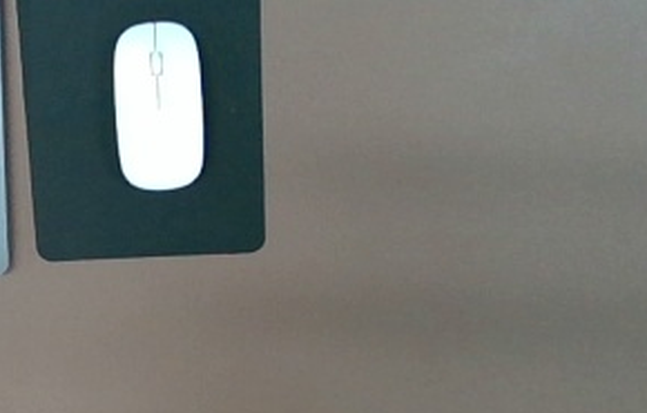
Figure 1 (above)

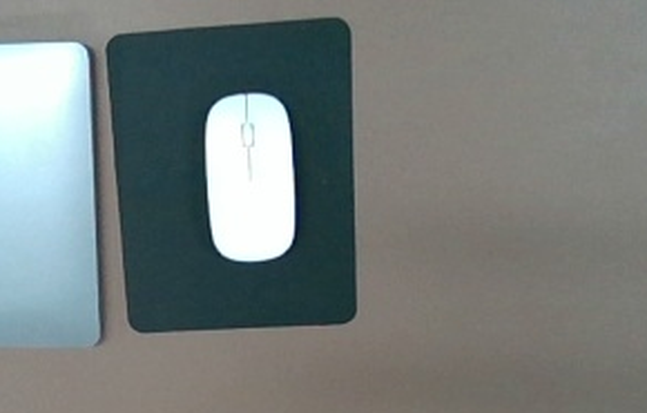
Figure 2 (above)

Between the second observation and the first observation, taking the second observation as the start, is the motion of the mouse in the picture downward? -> No.
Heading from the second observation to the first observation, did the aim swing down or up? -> Down.
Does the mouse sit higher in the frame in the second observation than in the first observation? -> No.
